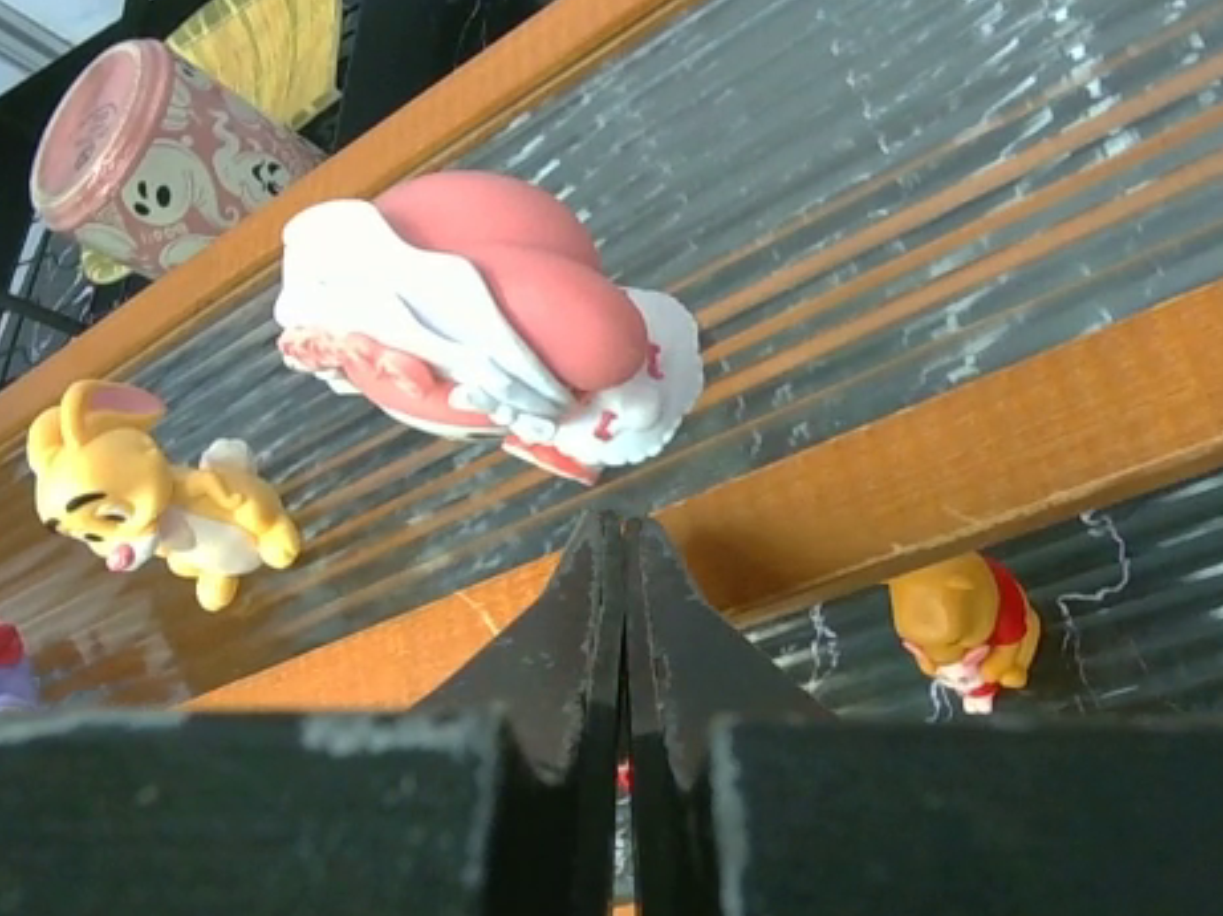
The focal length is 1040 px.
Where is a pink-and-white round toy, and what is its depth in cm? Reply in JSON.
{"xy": [478, 327], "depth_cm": 12.9}
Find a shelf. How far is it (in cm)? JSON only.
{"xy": [1155, 354], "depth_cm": 12.6}
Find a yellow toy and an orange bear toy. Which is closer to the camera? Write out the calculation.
Yellow toy: pixel (160, 495), depth ≈ 19.5 cm
Orange bear toy: pixel (964, 627), depth ≈ 22.8 cm
Depths: 19.5 < 22.8
Closer: yellow toy
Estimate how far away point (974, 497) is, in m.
0.13
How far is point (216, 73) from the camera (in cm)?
59.3
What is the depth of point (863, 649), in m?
0.30
